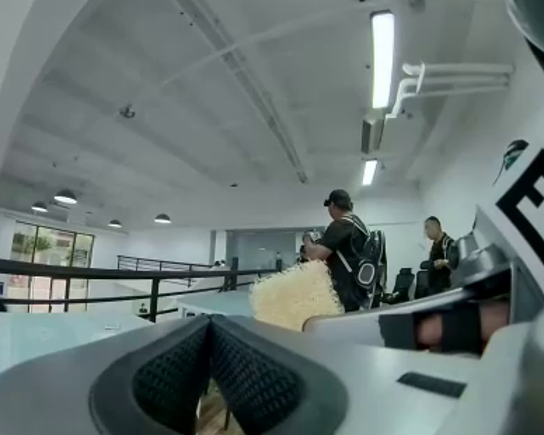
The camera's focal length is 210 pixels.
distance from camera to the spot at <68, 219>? 4.59 metres
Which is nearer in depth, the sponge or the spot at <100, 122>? the sponge
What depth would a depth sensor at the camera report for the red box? no red box in this image
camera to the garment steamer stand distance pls garment steamer stand not found
